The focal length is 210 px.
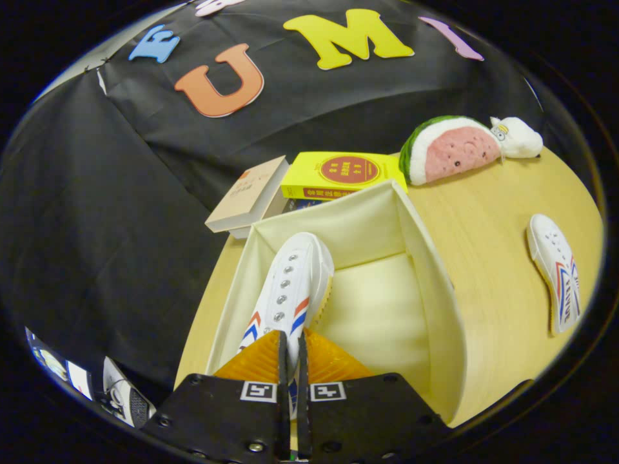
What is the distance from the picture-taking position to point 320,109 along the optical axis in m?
0.573

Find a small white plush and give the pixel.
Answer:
(518,136)

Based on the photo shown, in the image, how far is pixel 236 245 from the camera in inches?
21.06

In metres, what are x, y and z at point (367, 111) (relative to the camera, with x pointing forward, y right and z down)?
(0.558, 0.200, -0.458)

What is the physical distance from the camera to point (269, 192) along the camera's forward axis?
473 millimetres

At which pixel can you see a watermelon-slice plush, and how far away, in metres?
(450, 149), 0.331 metres

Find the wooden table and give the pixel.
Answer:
(498,212)

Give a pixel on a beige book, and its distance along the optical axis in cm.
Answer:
(250, 193), 47.3 cm

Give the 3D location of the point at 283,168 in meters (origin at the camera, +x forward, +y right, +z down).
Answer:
(0.546, -0.070, -0.201)

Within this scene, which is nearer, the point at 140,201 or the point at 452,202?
the point at 452,202

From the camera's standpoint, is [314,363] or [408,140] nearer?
[314,363]

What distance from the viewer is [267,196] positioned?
0.461m

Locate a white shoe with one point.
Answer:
[292, 283]

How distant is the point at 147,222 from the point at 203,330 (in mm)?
557

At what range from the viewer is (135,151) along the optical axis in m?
0.557

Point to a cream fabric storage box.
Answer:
[433, 283]

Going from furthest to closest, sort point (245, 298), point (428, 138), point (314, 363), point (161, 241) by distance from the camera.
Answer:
1. point (161, 241)
2. point (428, 138)
3. point (245, 298)
4. point (314, 363)

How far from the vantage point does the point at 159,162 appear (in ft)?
2.175

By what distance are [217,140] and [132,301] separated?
0.785 meters

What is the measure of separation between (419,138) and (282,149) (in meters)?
0.481

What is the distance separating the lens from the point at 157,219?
668 mm

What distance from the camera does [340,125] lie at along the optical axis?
60.9 cm

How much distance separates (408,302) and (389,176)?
0.300 metres
